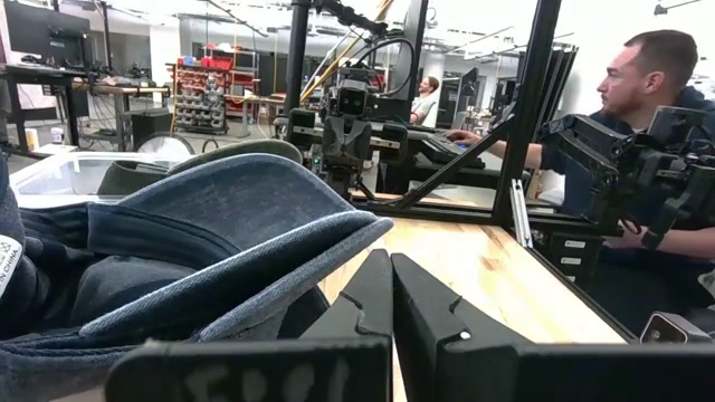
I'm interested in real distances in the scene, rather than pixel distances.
**How long would a straight line from point [442, 313] to point [349, 275] be?**
Approximately 338 millimetres.

**If I'm looking through this camera, how far away is point [393, 212]?**
Somewhere near 584 millimetres.

**Can you tell how far point [372, 265] is from the camera?**
Around 94 millimetres.

**depth of point [442, 313]**
About 68 millimetres from the camera.

**What depth does the camera see point [151, 355] at?**
About 35 millimetres.

**What's the 3D distance point [372, 265] to point [151, 355]?**
roughly 64 millimetres

